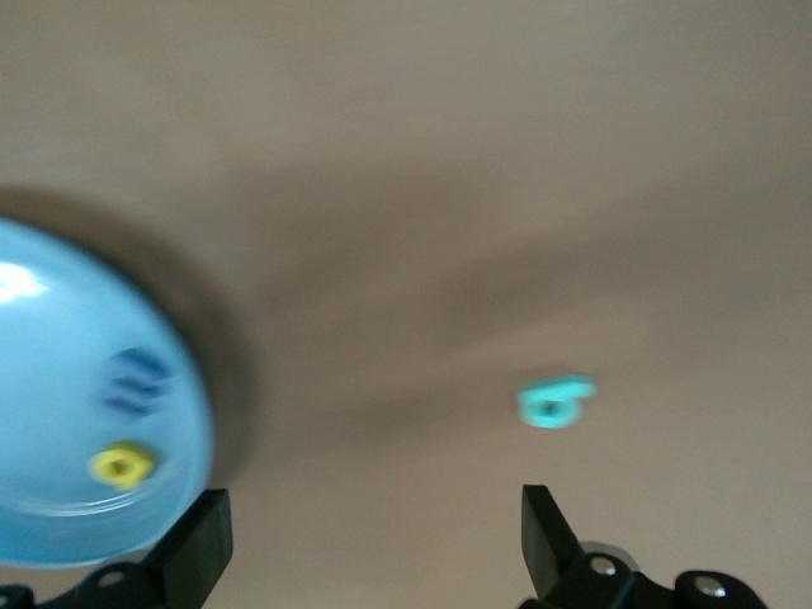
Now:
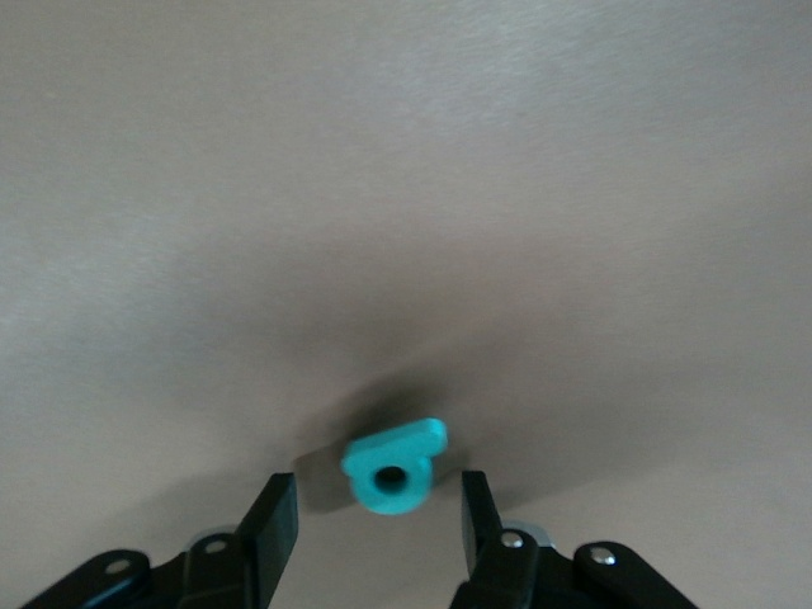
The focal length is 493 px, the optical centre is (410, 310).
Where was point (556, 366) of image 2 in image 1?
[660, 351]
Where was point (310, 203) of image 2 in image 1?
[540, 245]
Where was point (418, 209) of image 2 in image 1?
[602, 255]
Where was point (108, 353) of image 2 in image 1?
[391, 319]
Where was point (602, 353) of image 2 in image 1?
[688, 346]
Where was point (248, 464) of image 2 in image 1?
[461, 392]
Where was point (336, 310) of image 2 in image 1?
[539, 307]
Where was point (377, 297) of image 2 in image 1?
[565, 302]
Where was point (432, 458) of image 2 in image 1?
[574, 399]
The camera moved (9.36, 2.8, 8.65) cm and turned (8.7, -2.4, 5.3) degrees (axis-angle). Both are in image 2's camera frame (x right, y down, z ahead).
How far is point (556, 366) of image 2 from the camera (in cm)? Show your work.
Same point in image 1: (660, 351)
Lens distortion: small
Without the rotation = (660, 351) rotated by (-8.7, 2.4, -5.3) degrees = (699, 404)
Disparity in x = 699 - 556 = 143 px
Pixels from centre = 699 - 410 = 289 px
Depth = (focal length * move right - pixels from centre * move ahead) / disparity = (493 * 9.36 - 289 * 8.65) / 143 = (4614.48 - 2499.85) / 143 = 2114.63 / 143 = 14.8 cm
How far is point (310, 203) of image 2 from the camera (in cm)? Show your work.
Same point in image 1: (540, 245)
Lens distortion: small
Without the rotation = (540, 245) rotated by (-8.7, 2.4, -5.3) degrees = (558, 307)
Disparity in x = 558 - 310 = 248 px
Pixels from centre = 558 - 410 = 148 px
Depth = (focal length * move right - pixels from centre * move ahead) / disparity = (493 * 9.36 - 148 * 8.65) / 248 = (4614.48 - 1280.2) / 248 = 3334.28 / 248 = 13.4 cm
